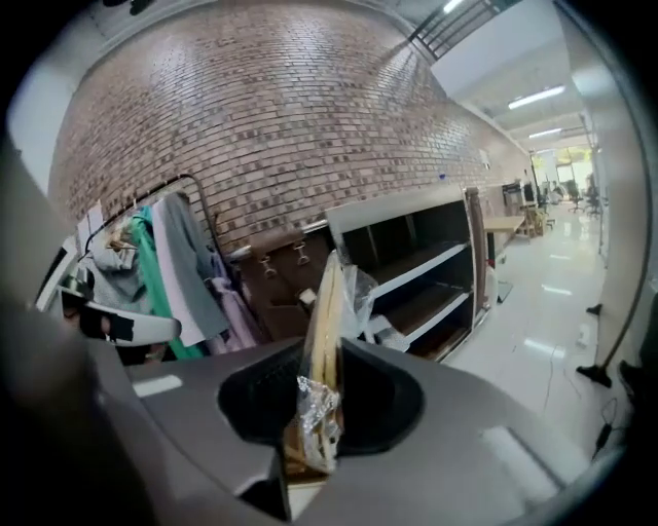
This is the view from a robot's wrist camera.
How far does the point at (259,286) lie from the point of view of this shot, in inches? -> 17.6 in.
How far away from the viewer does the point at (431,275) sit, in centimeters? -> 101.3 cm.
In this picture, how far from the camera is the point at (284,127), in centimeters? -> 82.1 cm.
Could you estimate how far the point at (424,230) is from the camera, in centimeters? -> 95.5 cm.
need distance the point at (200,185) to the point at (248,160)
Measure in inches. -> 14.3 in.
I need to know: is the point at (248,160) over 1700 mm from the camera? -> Nope.
